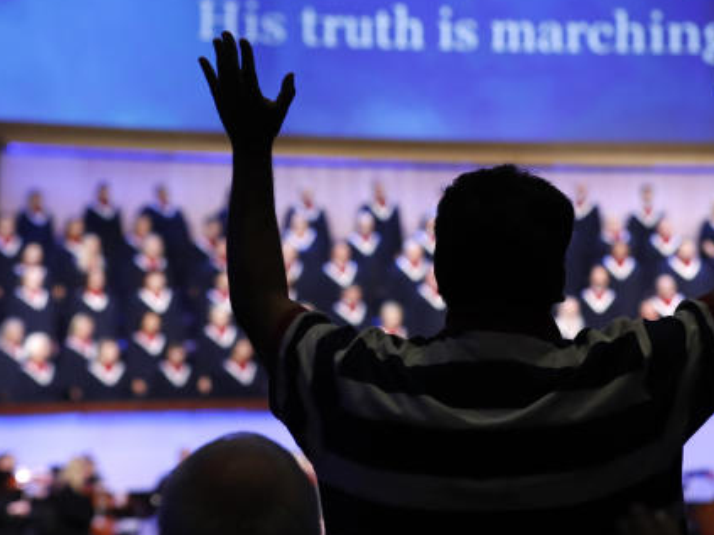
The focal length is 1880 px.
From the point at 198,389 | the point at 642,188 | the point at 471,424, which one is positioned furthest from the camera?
the point at 642,188

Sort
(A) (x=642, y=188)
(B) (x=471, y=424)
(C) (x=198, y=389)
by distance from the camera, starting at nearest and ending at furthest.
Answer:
(B) (x=471, y=424)
(C) (x=198, y=389)
(A) (x=642, y=188)

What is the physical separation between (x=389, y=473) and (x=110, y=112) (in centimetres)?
1524

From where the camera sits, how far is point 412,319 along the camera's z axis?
14.7 m

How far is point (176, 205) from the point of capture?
17186 millimetres

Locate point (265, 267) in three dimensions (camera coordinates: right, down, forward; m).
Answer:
(-0.10, 0.00, 2.11)

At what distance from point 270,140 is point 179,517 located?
0.66m

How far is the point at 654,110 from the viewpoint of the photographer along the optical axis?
17.5m

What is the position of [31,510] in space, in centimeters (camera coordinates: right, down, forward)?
(-172, 129, 1001)

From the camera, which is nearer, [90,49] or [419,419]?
[419,419]

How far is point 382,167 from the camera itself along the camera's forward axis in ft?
57.4

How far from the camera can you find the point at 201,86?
1726 centimetres

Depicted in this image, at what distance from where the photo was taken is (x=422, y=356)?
6.38 ft

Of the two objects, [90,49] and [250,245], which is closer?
[250,245]

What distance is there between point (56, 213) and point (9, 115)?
963mm

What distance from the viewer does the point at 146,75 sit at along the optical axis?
1701 cm

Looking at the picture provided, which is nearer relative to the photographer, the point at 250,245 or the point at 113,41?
the point at 250,245

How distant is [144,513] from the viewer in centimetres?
1048

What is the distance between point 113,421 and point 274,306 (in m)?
11.8

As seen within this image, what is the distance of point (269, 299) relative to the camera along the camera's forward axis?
82.3 inches

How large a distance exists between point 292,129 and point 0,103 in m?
2.66

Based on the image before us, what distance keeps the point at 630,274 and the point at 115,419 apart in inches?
166

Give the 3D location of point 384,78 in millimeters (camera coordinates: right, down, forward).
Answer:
(249, -1731, 17243)
